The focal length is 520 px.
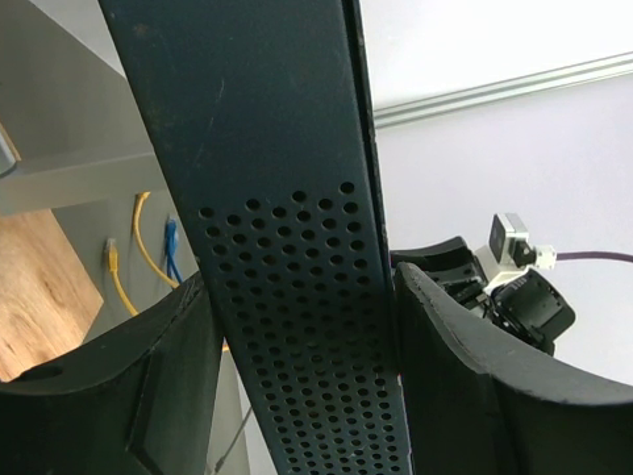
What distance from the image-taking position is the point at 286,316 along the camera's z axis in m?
0.13

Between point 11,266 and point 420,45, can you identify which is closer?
point 11,266

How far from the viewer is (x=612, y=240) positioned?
3.131 feet

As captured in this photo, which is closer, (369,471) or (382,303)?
(382,303)

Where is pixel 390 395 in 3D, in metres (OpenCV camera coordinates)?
(0.020, 0.043, 0.144)

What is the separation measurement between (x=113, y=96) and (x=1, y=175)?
1.211 ft

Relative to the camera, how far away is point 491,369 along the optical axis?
0.250ft

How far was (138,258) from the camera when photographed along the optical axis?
2.162 ft

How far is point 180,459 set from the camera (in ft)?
0.33

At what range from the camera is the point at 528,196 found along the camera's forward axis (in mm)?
974

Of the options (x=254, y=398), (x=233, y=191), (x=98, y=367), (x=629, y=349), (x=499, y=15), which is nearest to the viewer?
(x=98, y=367)

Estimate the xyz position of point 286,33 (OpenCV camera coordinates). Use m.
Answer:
(-0.005, -0.036, 0.089)

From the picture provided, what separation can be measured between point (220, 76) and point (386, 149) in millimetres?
939

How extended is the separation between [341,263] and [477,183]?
3.028 feet

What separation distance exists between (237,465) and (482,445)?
0.90 metres

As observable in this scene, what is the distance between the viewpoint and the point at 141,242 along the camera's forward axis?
66.0cm

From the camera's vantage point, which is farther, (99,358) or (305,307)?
(305,307)

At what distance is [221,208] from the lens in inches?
4.32

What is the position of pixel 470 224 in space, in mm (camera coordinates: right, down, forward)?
(291, -26, 979)

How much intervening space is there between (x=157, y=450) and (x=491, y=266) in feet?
1.60

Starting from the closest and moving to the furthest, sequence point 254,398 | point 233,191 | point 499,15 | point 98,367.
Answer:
point 98,367
point 233,191
point 254,398
point 499,15

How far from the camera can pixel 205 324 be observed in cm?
12.2

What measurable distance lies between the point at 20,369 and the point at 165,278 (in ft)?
0.99
